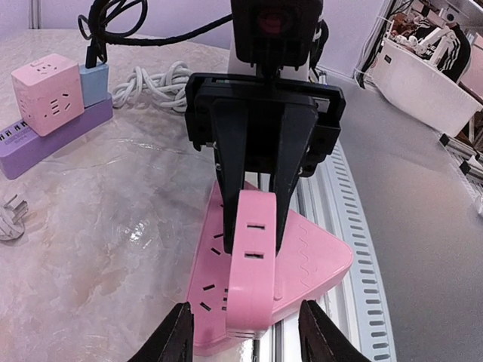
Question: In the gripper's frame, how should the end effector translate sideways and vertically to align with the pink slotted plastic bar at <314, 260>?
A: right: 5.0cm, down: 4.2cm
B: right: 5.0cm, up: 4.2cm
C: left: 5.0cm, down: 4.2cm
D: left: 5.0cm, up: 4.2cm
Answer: A

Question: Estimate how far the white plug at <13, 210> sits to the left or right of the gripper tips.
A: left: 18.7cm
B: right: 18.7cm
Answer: A

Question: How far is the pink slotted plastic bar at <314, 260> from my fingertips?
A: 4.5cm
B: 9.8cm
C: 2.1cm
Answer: B

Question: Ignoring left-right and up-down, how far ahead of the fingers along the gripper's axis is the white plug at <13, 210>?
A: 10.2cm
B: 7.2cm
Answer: B

